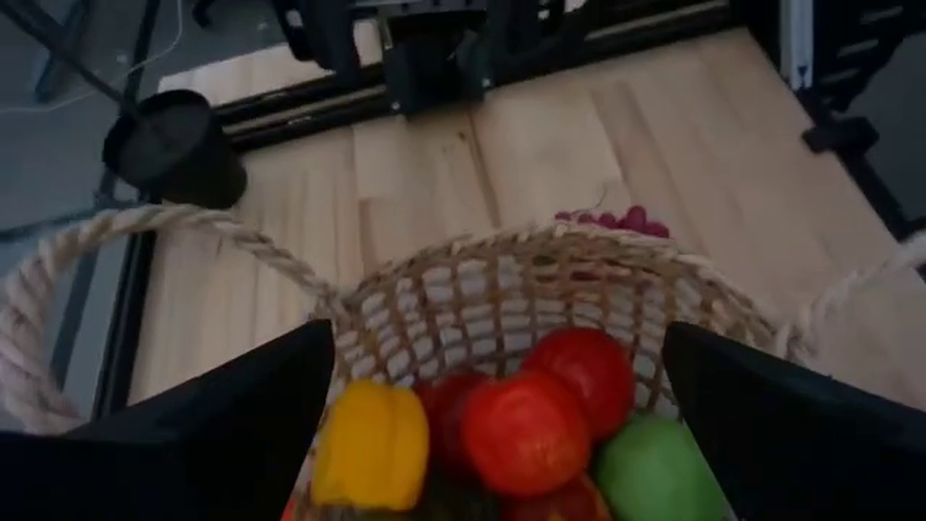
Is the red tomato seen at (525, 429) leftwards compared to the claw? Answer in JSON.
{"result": false}

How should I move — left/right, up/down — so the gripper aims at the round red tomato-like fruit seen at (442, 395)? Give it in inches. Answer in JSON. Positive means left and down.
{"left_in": 1.1, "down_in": 5.6}

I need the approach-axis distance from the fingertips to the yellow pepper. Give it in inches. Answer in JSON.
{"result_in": 4.6}

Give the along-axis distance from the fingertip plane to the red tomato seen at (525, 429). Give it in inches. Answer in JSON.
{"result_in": 4.5}

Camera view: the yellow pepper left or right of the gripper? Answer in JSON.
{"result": "left"}

